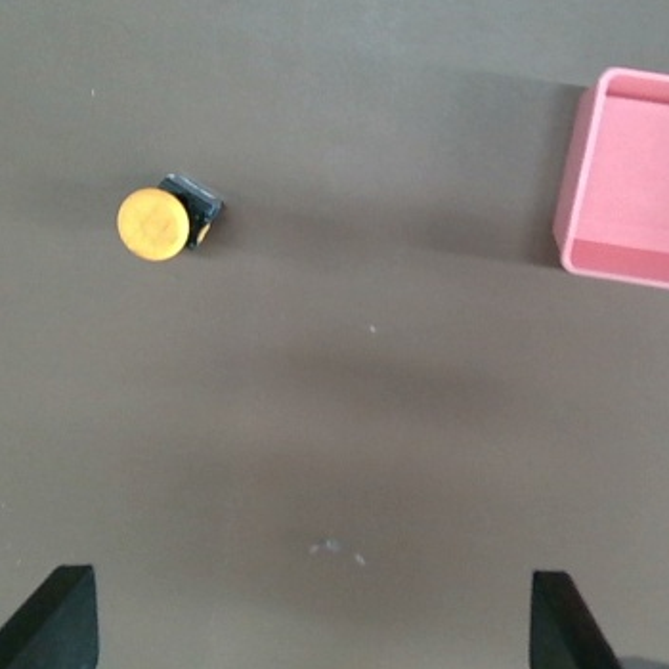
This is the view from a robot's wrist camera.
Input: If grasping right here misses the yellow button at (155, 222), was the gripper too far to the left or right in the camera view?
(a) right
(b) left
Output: a
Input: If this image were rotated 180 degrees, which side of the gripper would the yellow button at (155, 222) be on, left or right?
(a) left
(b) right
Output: b
